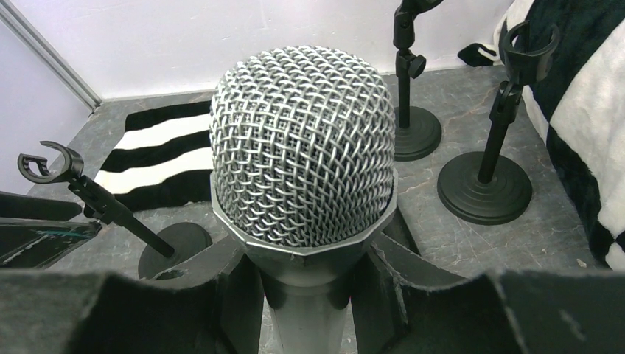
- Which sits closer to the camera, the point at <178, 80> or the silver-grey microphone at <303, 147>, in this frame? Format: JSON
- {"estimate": "silver-grey microphone at <303, 147>"}
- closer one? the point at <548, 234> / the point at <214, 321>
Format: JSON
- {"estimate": "point at <214, 321>"}
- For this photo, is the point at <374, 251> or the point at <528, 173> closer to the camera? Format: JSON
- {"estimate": "point at <374, 251>"}
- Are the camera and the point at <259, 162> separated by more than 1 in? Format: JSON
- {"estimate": true}
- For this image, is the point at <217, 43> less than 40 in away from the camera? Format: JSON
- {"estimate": true}
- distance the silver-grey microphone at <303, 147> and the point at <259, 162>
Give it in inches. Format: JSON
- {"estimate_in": 0.4}
